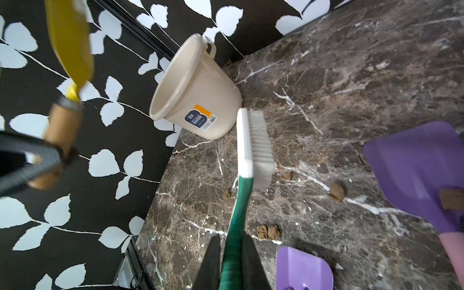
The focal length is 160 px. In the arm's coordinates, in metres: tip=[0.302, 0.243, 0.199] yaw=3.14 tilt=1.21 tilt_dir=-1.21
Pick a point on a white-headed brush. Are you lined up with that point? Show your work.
White-headed brush: pixel (251, 141)
Spot straight below the gripper: (230, 241)
Error right in the picture ≈ 0.009 m
Error up in the picture ≈ 0.074 m
Picture right, in the arm's axes = (cos(yaw), sin(yaw)) = (cos(3.14), sin(3.14)) = (-1.000, 0.002)
Picture up, in the arm's axes = (-sin(yaw), cos(yaw)) = (-0.002, -1.000)
Move = error right * picture right + error up * picture up = 0.009 * (-1.000, 0.002) + 0.074 * (-0.002, -1.000) = (-0.009, -0.074) m
Target = tip + move = (0.302, 0.243) + (-0.009, -0.074) = (0.293, 0.169) m
Length of the move = sqrt((-0.009)^2 + (-0.074)^2) = 0.075 m
Lined up (within 0.02 m)? 0.075 >= 0.02, so no
